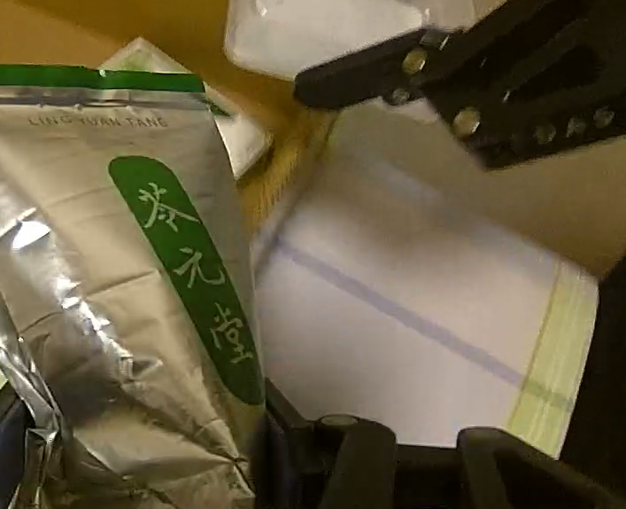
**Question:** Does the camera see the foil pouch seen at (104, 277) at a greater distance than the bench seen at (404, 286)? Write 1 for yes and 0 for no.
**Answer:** 0

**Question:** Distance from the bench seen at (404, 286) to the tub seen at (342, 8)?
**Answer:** About 23.0 cm, straight-line.

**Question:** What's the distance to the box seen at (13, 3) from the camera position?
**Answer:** Approximately 42.9 cm.

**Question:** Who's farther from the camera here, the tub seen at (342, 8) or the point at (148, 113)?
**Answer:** It's the tub seen at (342, 8).

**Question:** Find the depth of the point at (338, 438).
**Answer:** The camera is 10.6 cm from the point at (338, 438).

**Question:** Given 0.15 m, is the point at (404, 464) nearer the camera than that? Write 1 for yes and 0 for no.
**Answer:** 1

